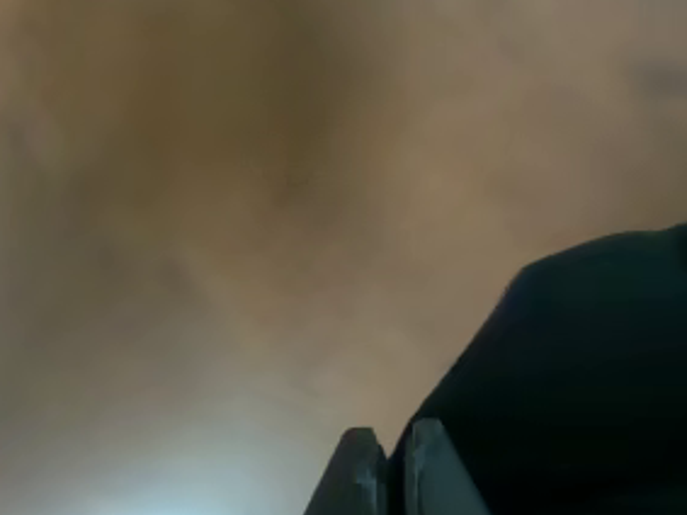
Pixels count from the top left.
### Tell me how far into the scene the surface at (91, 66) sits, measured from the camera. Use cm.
45.2

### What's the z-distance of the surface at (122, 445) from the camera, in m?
0.402

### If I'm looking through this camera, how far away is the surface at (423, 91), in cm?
43.0

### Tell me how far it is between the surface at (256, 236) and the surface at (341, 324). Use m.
0.065

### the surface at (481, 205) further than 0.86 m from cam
no

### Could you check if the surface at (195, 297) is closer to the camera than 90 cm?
yes

